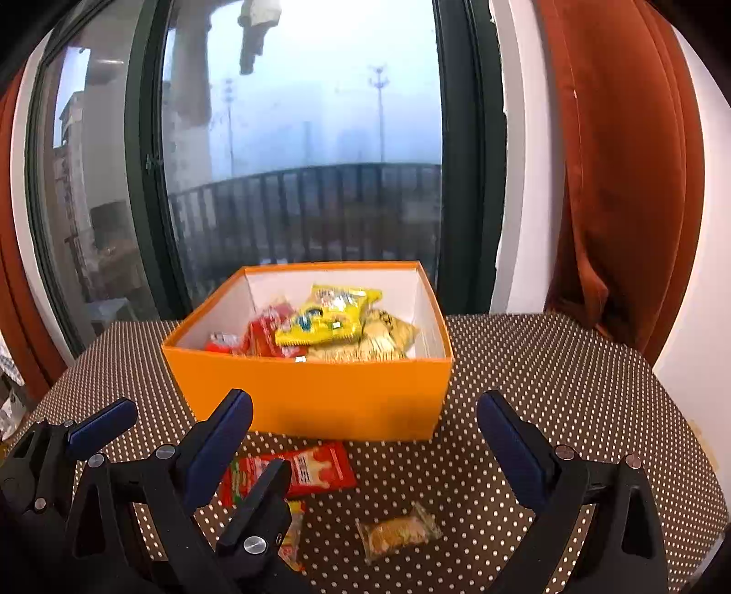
nearer the camera, the orange box at column 311, row 393 or point column 270, row 335: The orange box at column 311, row 393.
depth separation the yellow bag at column 329, row 315 to point column 430, row 326: 44 mm.
range to point column 298, row 233: 638 mm.
sensor-to-point column 474, row 254 distance: 609 mm.
true distance the orange box at column 311, row 393 to point column 430, row 326: 164 mm.
dist point column 298, row 233 to the yellow bag at column 329, row 315: 417 mm.
point column 125, row 268 distance from lens: 718 mm.
